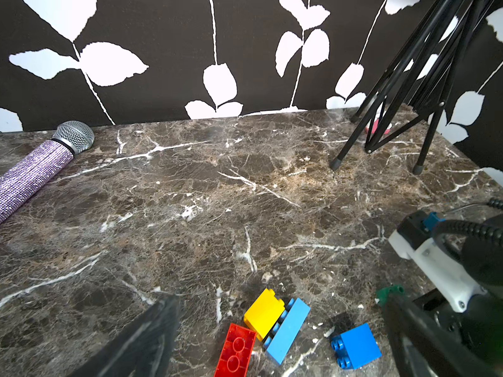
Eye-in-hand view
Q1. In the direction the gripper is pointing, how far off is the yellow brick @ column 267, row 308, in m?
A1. Roughly 0.099 meters.

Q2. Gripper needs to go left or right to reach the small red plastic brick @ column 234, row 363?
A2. Left.

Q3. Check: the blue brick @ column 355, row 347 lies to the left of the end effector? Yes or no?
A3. No.

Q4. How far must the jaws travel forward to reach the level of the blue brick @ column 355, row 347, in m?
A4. Roughly 0.073 meters.

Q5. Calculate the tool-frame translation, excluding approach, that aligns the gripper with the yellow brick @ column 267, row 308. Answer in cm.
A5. 1.2 centimeters to the left; 15.0 centimeters down.

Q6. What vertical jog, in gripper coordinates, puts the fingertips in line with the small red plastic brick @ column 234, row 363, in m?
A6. 0.176 meters down.

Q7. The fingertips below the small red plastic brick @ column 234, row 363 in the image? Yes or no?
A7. No.

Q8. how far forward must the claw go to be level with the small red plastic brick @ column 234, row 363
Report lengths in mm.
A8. Roughly 58 millimeters.

